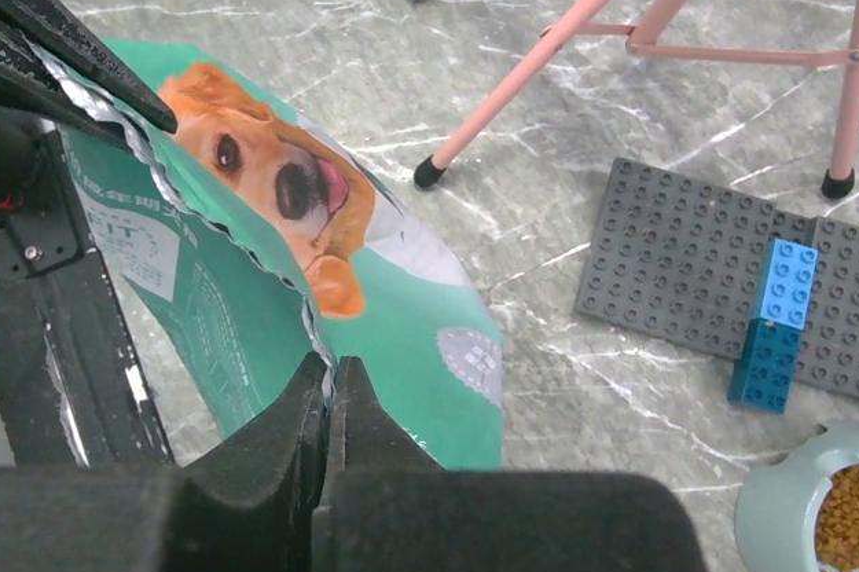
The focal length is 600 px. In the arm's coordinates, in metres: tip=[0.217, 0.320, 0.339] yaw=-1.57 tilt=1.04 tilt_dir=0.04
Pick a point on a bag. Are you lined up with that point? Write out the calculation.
Bag: pixel (278, 260)
Going straight down, the gripper lands at: (378, 384)
Offset right in the picture ≈ -0.014 m
Offset up in the picture ≈ 0.026 m
Picture right, in the arm's axes = (cos(yaw), sin(yaw)) = (cos(-1.57), sin(-1.57)) = (0.001, -1.000)
Picture up, in the arm's axes = (-sin(yaw), cos(yaw)) = (1.000, 0.001)
Move = offset right × picture right + offset up × picture up = -0.014 × (0.001, -1.000) + 0.026 × (1.000, 0.001) = (0.026, 0.014) m
Goal = tip + move = (0.217, 0.320) + (0.026, 0.014) = (0.243, 0.334) m
Length of the move = √(0.026² + 0.014²) = 0.030 m
Lined up (within 0.02 m)? 0.030 ≥ 0.02, so no
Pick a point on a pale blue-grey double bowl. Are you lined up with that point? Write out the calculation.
Pale blue-grey double bowl: pixel (788, 487)
Going straight down, the gripper lands at: (378, 384)
Offset right in the picture ≈ 0.290 m
Offset up in the picture ≈ -0.071 m
Picture right, in the arm's axes = (cos(yaw), sin(yaw)) = (cos(-1.57), sin(-1.57)) = (0.001, -1.000)
Picture up, in the arm's axes = (-sin(yaw), cos(yaw)) = (1.000, 0.001)
Move = offset right × picture right + offset up × picture up = 0.290 × (0.001, -1.000) + (-0.071) × (1.000, 0.001) = (-0.071, -0.290) m
Goal = tip + move = (0.217, 0.320) + (-0.071, -0.290) = (0.146, 0.030) m
Length of the move = √((-0.071)² + (-0.290)²) = 0.299 m
Lined up (within 0.02 m)? 0.299 ≥ 0.02, so no
